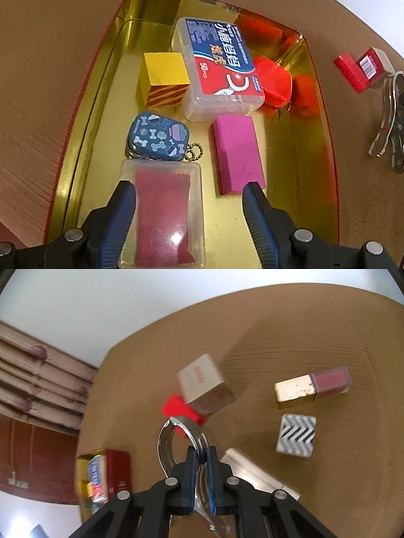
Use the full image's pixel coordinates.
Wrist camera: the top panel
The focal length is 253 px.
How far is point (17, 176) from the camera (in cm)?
15.5
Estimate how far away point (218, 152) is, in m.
0.20
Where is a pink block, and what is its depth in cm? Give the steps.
Pixel: (238, 154)
Edges: (215, 156), (259, 150)
Span in the image = √((259 - 215)² + (156 - 150)²) = 44 px
Real span ≈ 3.5 cm
Distance from the camera = focal length × real span / span in the image = 253 × 3.5 / 44 = 20.1 cm
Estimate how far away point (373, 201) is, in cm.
22.1
